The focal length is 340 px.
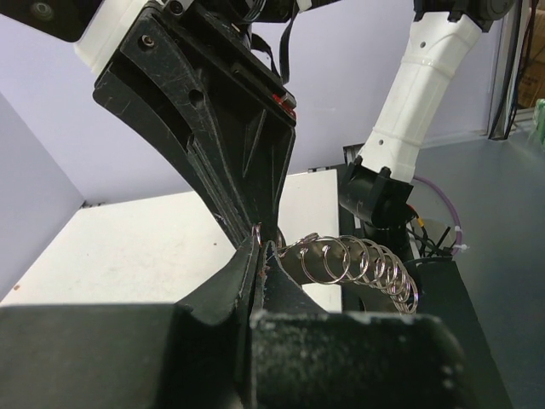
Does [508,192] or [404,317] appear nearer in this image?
[404,317]

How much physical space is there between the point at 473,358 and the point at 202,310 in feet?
1.37

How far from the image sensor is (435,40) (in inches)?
14.98

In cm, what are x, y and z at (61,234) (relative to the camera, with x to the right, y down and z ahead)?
(-52.8, 6.7, 83.8)

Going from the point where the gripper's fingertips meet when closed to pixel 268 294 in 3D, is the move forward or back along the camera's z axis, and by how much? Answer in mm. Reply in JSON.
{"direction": "back", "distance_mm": 64}

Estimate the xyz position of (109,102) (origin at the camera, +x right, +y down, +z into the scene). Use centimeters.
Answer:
(-8.7, -5.7, 17.8)

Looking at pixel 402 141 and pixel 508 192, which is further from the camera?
pixel 508 192

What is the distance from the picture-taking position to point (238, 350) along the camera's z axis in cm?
4.8

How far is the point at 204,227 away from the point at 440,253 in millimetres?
442

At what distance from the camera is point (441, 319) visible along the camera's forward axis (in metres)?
0.42

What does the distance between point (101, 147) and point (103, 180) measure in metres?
0.11

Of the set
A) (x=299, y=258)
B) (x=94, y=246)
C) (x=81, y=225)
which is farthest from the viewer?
(x=81, y=225)

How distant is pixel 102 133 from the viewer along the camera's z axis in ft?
2.69

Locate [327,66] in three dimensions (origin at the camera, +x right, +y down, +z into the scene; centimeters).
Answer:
(11.2, -28.0, 66.2)

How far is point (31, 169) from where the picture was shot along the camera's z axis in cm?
81.7

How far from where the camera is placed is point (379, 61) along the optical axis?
64.6cm

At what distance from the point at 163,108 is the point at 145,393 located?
0.17 meters

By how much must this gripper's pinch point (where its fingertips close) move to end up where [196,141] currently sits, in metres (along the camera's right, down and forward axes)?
(-0.032, -0.050, 0.016)

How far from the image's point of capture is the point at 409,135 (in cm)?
41.2

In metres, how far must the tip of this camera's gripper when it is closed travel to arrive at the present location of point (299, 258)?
0.02

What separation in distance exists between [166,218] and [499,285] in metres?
0.64

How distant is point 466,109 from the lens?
2.165ft

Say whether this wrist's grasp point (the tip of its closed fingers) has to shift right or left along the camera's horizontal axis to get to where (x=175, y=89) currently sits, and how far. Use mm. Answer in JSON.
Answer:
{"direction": "left", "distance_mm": 40}

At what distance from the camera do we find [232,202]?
0.537ft

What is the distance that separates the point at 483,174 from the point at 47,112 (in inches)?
37.75

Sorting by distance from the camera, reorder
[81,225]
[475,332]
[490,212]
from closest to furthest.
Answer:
[475,332]
[490,212]
[81,225]

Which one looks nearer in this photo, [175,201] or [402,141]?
[402,141]
